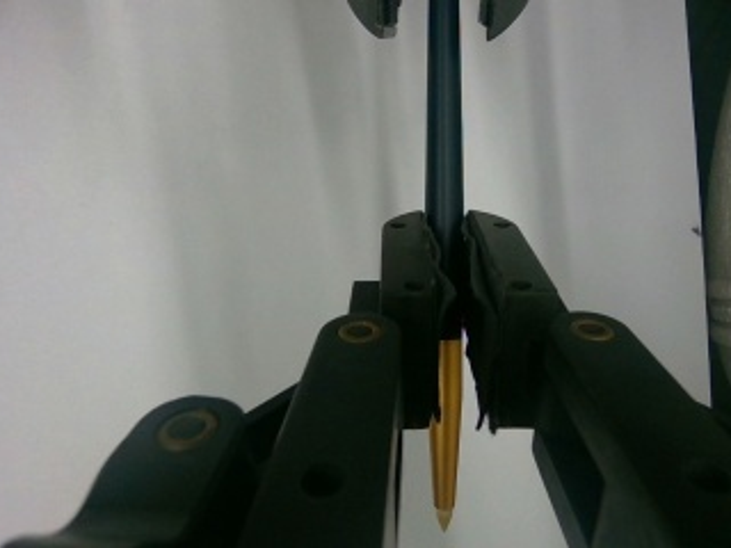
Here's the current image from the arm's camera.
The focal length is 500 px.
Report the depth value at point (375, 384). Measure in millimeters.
64
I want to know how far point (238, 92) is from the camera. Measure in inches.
7.1
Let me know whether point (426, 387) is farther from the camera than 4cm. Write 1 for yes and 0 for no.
1
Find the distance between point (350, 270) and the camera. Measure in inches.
7.1
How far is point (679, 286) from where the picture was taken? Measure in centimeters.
16.3
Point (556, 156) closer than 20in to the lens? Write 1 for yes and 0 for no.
1
